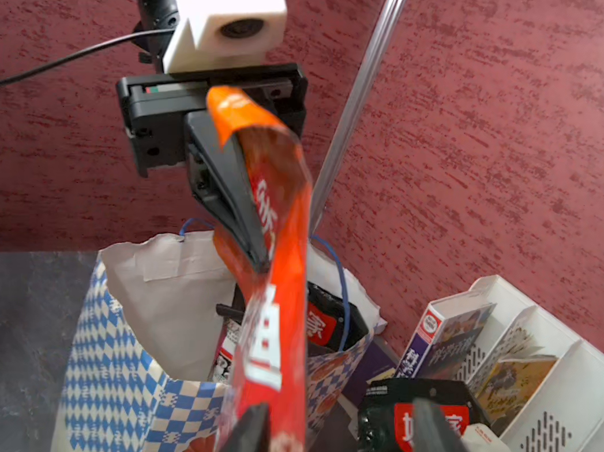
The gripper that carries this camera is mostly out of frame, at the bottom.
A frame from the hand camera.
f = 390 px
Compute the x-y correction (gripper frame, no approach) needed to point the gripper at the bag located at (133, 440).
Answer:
15.8 cm to the left, 19.6 cm down
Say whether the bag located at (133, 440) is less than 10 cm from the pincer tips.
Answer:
Nope
